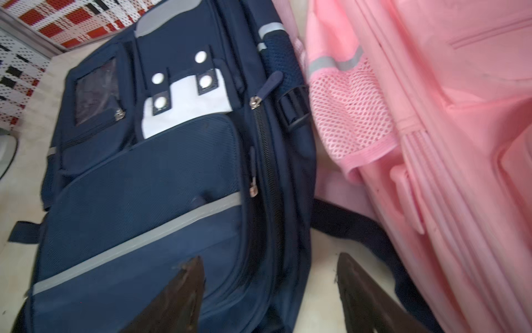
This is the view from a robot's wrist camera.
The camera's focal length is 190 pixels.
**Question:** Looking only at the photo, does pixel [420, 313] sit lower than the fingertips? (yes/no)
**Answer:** Yes.

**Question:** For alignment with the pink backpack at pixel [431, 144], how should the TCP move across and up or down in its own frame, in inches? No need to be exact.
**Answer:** Right: 4 inches and up: 2 inches.

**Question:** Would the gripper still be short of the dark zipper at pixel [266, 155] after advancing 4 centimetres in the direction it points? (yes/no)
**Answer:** Yes.

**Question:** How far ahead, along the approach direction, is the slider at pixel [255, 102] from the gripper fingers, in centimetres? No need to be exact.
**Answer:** 12 centimetres.

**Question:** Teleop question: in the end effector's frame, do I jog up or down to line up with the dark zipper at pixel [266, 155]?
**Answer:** Up.

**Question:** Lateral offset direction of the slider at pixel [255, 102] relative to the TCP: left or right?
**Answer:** Left.

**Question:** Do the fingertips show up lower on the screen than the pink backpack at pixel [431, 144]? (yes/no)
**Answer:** Yes.

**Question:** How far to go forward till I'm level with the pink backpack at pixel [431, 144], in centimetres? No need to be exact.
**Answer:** 3 centimetres.

